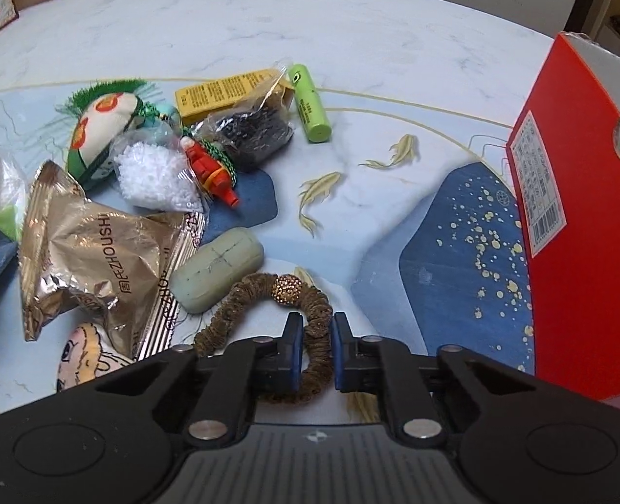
Query: Does the gold foil bag at [94, 250] lie farther from the camera than the pale green soap bar at [218, 267]?
Result: no
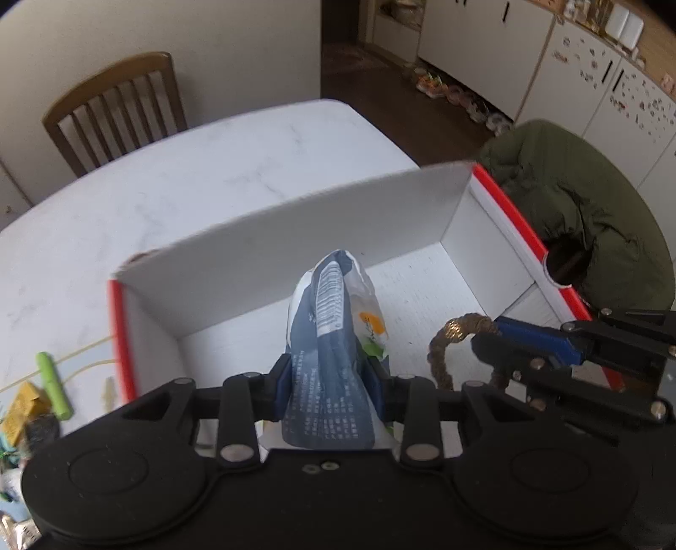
Query: Does the grey-blue printed snack packet at [338, 339] lie farther from the camera than the red-edged white cardboard box at [296, 237]?
Result: no
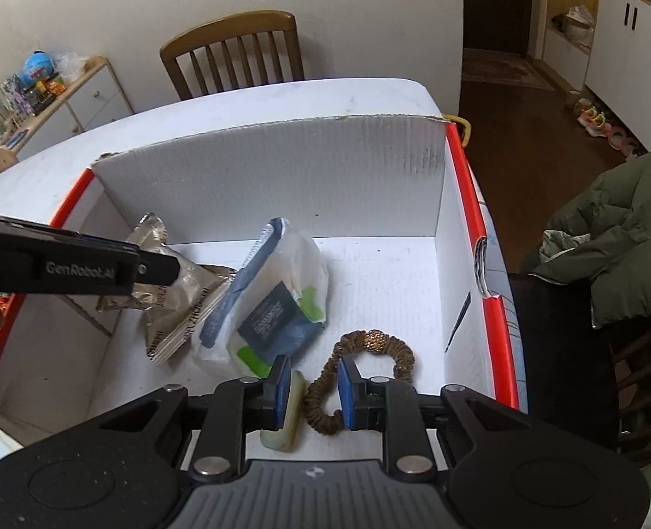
Query: Does pixel [518, 490] lie farther from the camera than the brown scrunchie at [328, 384]?
Result: no
